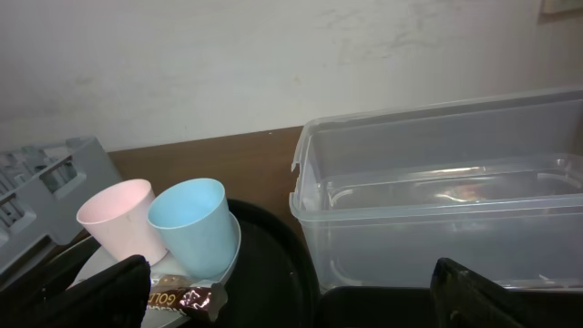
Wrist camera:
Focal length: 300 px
Are the gripper fingertips closer than 98 mm to the cup at (205, 226)?

No.

